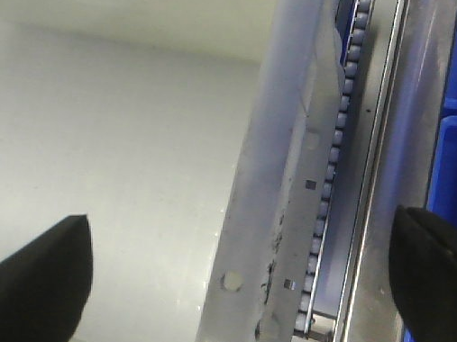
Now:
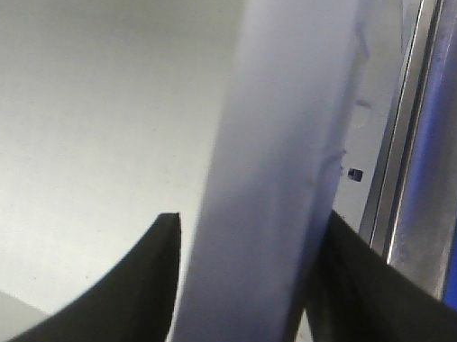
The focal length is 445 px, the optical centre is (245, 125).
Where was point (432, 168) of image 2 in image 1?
[400, 162]
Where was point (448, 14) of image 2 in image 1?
[412, 24]
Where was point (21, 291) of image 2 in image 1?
hidden
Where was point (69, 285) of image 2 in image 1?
hidden
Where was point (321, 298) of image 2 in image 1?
on the gripper
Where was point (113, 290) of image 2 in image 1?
on the gripper
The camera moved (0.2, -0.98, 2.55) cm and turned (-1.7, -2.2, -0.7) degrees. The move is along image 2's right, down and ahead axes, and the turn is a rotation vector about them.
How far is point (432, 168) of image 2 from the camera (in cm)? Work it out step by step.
In image 1: (400, 162)
Lens distortion: small
Without the rotation = (400, 162) rotated by (1.7, 2.2, 0.7) degrees = (419, 151)
Parallax in y = 151 − 168 = -17 px
Pixels from centre = 151 − 125 = 26 px
Depth = (focal length × move down − pixels from centre × move ahead) ÷ parallax = (445 × (-0.98) − 26 × 2.55) ÷ (-17) = (-436.1 − 66.3) ÷ (-17) = -502.4 ÷ (-17) = 29.6 cm
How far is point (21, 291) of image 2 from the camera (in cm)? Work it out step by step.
In image 1: hidden, so can't triangulate
Depth by eye ≈ 31.2 cm
